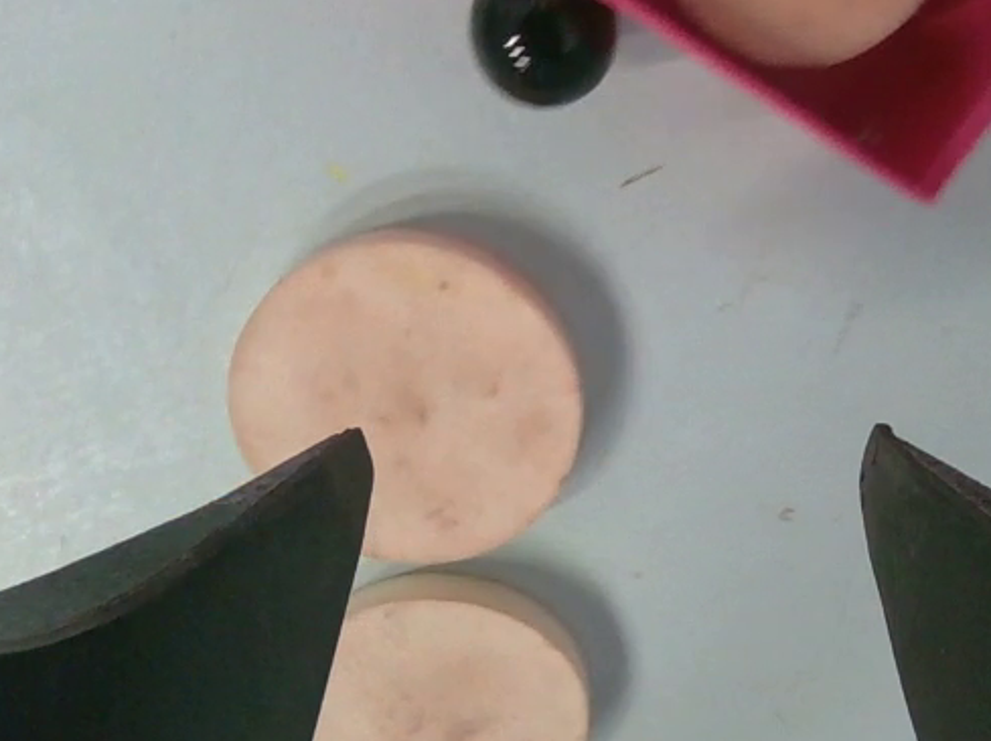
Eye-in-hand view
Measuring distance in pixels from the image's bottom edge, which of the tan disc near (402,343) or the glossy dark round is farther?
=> The glossy dark round.
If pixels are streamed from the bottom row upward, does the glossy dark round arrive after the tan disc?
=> Yes.
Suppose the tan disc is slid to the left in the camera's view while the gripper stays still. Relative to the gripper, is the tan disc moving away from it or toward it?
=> Away from it.
